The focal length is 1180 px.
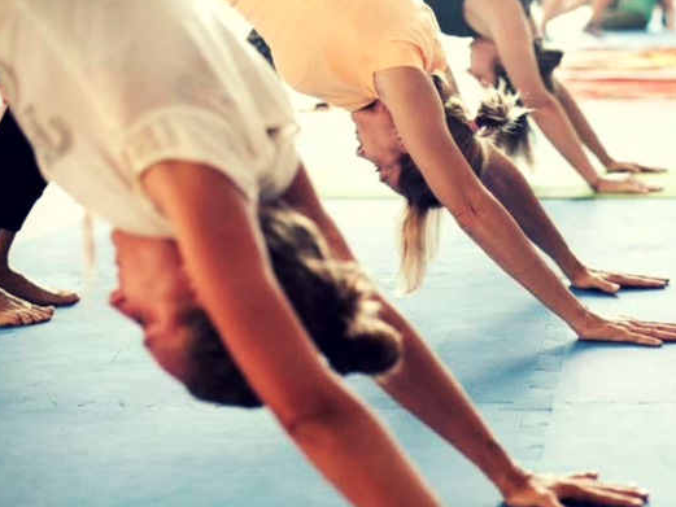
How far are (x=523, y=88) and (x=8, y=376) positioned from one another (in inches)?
76.4

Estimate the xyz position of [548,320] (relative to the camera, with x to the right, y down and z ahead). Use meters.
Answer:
(0.56, 0.18, 3.09)

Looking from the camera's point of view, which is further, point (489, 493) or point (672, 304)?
point (672, 304)

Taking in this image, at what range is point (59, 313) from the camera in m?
3.45

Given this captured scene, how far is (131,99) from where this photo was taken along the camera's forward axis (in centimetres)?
138

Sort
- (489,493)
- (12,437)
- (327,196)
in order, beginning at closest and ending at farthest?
(489,493), (12,437), (327,196)

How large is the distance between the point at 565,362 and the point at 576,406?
0.88 feet

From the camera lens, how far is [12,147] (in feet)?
10.5

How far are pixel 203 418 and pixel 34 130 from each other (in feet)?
4.11

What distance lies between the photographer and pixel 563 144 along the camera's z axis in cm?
411

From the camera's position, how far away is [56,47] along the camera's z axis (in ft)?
4.75

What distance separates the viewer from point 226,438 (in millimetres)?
2515

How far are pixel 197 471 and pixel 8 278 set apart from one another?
1.38 metres

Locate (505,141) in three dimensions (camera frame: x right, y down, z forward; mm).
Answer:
(520, -347, 3643)

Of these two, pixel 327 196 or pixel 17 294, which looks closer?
pixel 17 294

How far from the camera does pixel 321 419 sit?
132 cm

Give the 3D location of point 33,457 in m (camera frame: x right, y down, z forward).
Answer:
(-0.64, 0.43, 2.49)

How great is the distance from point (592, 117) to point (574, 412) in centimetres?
348

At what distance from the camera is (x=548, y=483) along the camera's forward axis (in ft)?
6.84

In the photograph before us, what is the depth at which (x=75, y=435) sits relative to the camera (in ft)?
8.48

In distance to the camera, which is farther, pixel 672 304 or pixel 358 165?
pixel 358 165

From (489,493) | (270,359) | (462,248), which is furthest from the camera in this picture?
(462,248)

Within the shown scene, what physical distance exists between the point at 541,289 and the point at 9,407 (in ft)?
4.21
